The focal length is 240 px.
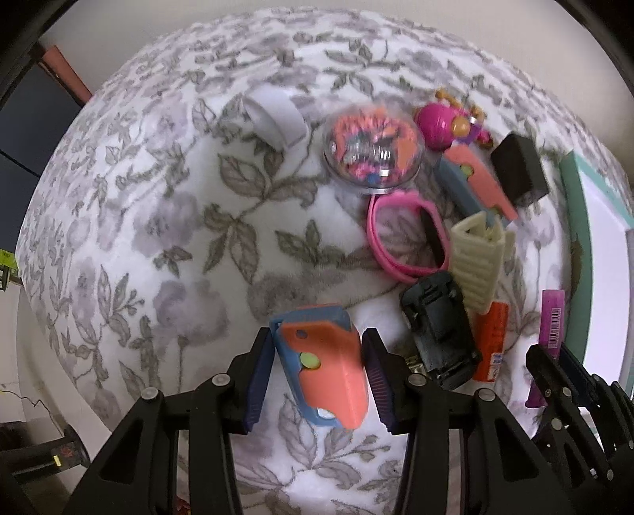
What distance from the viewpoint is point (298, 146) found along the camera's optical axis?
168mm

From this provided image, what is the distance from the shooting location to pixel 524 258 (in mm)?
138

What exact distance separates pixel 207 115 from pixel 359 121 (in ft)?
0.490

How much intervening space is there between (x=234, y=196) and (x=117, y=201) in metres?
0.142

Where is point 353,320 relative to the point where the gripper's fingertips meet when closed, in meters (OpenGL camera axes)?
(0.022, 0.006, -0.012)

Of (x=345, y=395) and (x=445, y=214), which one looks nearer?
(x=345, y=395)

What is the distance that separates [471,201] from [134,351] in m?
0.272

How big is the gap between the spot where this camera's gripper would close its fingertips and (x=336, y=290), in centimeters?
3.1

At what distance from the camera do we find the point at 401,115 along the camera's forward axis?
0.138 m

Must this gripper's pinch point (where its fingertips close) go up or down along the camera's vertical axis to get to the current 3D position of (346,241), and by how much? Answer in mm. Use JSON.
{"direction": "up", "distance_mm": 54}

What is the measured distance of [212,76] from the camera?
0.203m

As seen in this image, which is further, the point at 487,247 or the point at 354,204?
the point at 354,204

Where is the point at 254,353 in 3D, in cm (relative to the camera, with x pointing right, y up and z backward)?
(-2.4, -3.2, -9.1)

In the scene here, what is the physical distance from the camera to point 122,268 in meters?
0.162

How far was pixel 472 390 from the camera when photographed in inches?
4.95

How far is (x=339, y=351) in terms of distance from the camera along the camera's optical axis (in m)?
0.096

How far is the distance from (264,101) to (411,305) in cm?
15.3

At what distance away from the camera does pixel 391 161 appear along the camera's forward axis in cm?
13.1

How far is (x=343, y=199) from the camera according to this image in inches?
6.17

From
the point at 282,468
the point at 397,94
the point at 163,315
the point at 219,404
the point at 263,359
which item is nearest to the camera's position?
the point at 219,404

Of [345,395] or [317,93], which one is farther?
[317,93]

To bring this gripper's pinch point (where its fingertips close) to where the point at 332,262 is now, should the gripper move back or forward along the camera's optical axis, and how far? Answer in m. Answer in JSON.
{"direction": "forward", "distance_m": 0.019}

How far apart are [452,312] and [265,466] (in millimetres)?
155

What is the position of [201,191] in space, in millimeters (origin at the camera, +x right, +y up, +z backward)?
(-89, 62, -167)

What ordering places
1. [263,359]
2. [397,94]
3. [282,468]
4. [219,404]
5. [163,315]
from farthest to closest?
[397,94]
[163,315]
[282,468]
[263,359]
[219,404]

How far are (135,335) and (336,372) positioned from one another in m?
0.162

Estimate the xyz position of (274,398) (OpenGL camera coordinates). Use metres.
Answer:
(-0.026, -0.078, -0.136)
